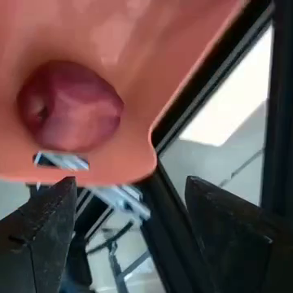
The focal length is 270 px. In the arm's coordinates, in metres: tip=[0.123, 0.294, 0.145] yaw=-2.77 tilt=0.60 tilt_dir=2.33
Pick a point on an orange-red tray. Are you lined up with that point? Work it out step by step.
Orange-red tray: at (97, 49)
Spot straight below the gripper: (78, 17)
Offset right in the picture ≈ 0.013 m
Offset up in the picture ≈ -0.027 m
Picture right, in the arm's axes = (cos(yaw), sin(yaw)) = (cos(-2.77), sin(-2.77)) = (-0.932, -0.363)
Picture up, in the arm's axes = (-sin(yaw), cos(yaw)) = (0.363, -0.932)
Move = offset right · picture right + offset up · picture up = 0.013 · (-0.932, -0.363) + (-0.027) · (0.363, -0.932) = (-0.022, 0.020) m
Target = tip + move = (0.123, 0.294) + (-0.022, 0.020) = (0.101, 0.314) m
Distance to move = √((-0.022)² + 0.020²) = 0.030 m
Lined up (within 0.02 m)? 0.030 ≥ 0.02, so no
